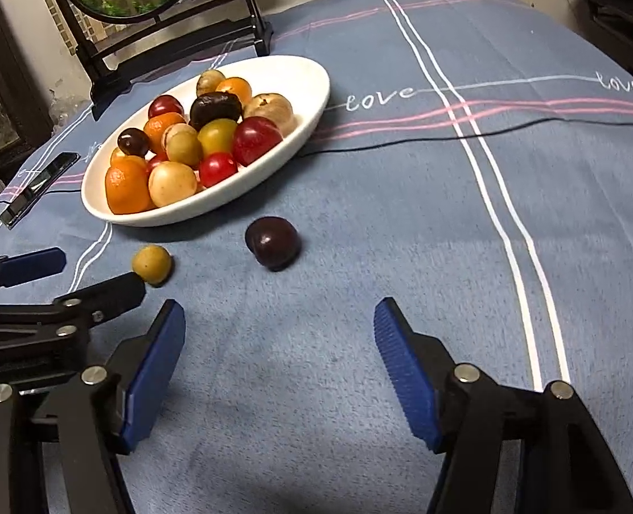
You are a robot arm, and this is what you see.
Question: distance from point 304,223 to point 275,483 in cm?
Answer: 14.8 cm

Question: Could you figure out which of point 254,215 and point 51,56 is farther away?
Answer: Point 51,56

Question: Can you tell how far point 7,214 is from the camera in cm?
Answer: 36.4 cm

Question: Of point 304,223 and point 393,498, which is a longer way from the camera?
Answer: Point 304,223

